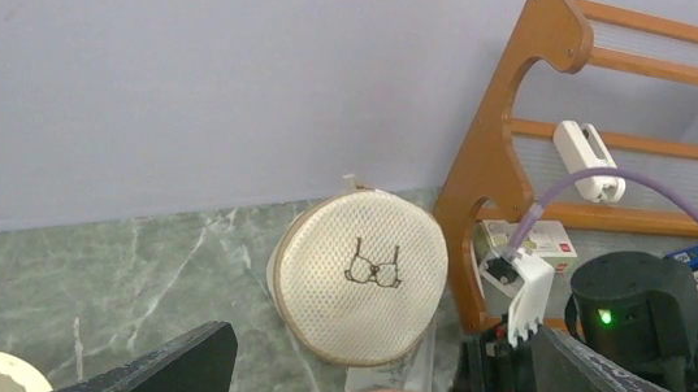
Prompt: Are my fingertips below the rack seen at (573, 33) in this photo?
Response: Yes.

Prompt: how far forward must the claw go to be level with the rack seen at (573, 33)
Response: Roughly 34 cm.

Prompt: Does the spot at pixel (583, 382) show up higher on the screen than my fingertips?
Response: No.

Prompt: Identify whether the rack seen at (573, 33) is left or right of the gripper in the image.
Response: Right.

